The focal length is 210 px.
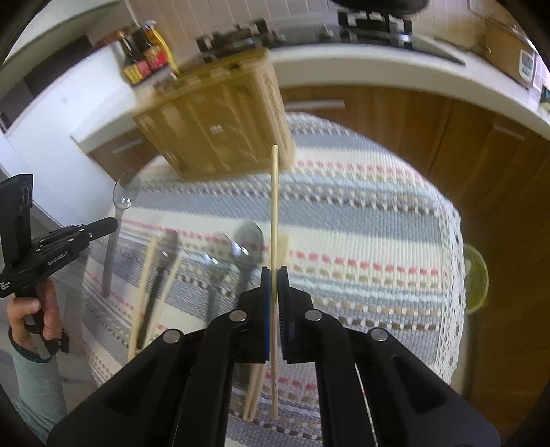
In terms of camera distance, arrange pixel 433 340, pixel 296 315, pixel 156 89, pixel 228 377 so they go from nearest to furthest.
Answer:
pixel 228 377
pixel 296 315
pixel 433 340
pixel 156 89

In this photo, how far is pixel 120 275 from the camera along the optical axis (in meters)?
0.282

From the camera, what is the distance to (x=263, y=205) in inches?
10.66

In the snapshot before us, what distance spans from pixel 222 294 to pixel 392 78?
0.414 meters

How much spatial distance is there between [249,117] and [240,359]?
0.748 feet

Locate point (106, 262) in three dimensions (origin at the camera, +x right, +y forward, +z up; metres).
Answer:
(-0.323, 0.306, -0.075)

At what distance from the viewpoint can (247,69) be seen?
0.164 m

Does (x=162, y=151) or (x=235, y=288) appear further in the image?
(x=162, y=151)

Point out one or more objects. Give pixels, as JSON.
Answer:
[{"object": "single wooden chopstick", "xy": [274, 206]}]

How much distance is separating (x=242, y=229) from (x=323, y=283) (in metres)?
0.117

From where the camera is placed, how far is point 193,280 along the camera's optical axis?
244 mm

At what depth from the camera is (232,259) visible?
0.804 ft

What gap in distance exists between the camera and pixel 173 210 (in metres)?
0.312

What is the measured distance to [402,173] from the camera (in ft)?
0.790

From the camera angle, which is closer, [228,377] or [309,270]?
[228,377]

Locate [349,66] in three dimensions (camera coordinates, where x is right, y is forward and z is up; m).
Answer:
(0.120, 0.255, 0.254)

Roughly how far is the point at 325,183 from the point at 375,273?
12.8 cm

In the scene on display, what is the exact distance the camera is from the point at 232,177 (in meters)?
0.310
